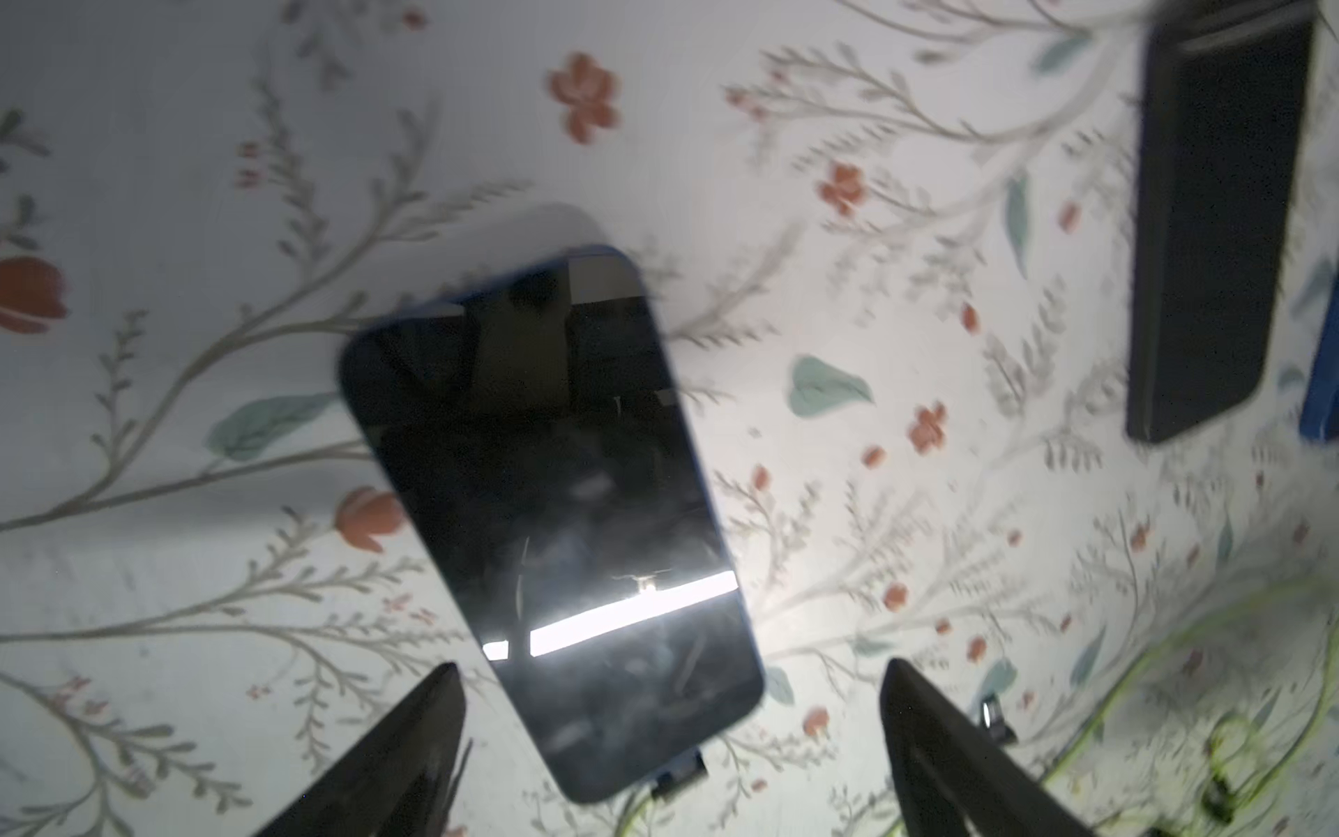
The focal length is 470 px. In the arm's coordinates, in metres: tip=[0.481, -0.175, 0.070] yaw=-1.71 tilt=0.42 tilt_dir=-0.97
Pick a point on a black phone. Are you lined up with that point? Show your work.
Black phone: pixel (513, 402)
Where the gripper would land: (619, 568)
Error right in the picture ≈ -0.027 m
Error up in the picture ≈ 0.049 m
Picture right, in the arm's axes = (cos(yaw), sin(yaw)) = (cos(-1.71), sin(-1.71)) = (-0.139, -0.990)
Picture up, in the arm's axes = (-sin(yaw), cos(yaw)) = (0.990, -0.139)
Move = error right × picture right + error up × picture up = -0.027 × (-0.139, -0.990) + 0.049 × (0.990, -0.139) = (0.052, 0.020) m
Target = tip + move = (0.481, -0.175) + (0.052, 0.020) = (0.533, -0.155) m
Length of the move = √(0.052² + 0.020²) = 0.056 m
Lined up (within 0.02 m)? 0.056 ≥ 0.02, so no
